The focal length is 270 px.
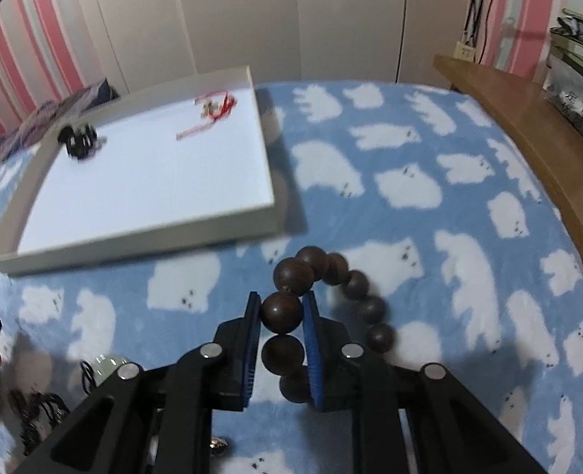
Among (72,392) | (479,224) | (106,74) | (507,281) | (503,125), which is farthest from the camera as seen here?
(106,74)

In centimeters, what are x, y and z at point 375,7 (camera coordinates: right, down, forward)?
(31.5, -81.6, 69.2)

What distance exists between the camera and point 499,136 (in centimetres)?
27.2

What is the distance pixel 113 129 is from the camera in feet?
1.00

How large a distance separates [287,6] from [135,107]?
0.76 metres

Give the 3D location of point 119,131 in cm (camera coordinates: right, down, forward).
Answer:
(-23.2, -14.2, 29.9)

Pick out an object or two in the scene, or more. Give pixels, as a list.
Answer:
- dark brown wooden bead bracelet (315, 291)

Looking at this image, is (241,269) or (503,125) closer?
(241,269)

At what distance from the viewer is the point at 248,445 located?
0.421 ft

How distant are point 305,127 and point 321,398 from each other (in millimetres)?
264

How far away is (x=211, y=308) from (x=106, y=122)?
1.076 feet

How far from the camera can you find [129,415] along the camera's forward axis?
0.149 feet

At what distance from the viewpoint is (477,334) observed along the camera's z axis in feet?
0.51

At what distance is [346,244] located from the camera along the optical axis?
0.655ft

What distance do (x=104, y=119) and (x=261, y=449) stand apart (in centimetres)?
42.6

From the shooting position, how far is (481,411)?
4.5cm

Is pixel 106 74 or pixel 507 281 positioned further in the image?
pixel 106 74

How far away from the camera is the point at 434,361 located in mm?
149
